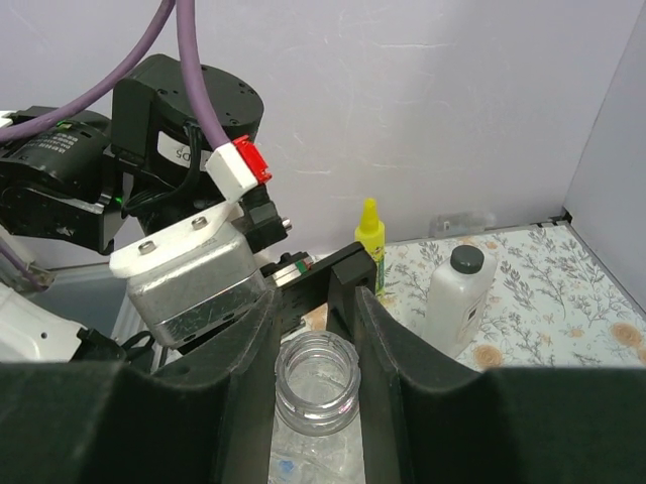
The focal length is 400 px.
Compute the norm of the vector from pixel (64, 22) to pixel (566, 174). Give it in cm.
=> Around 81.5 centimeters.
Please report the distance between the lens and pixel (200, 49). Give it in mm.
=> Around 516 millimeters.
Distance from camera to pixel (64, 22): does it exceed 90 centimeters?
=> No.
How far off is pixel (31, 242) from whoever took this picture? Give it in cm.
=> Around 70.1 centimeters.
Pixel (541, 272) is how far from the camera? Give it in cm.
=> Around 64.7 centimeters.
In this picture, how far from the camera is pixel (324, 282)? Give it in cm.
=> Around 20.9 centimeters.
